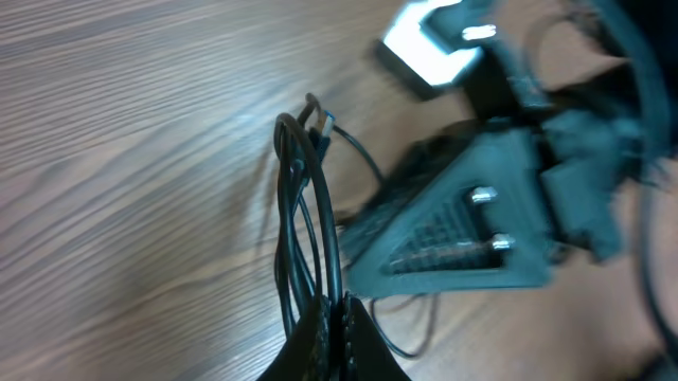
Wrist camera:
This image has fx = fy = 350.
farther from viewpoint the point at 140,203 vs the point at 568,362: The point at 568,362
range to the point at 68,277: 10.1 inches
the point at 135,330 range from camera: 10.7 inches
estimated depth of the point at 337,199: 12.8 inches
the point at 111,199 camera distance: 10.5 inches
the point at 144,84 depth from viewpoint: 10.9 inches
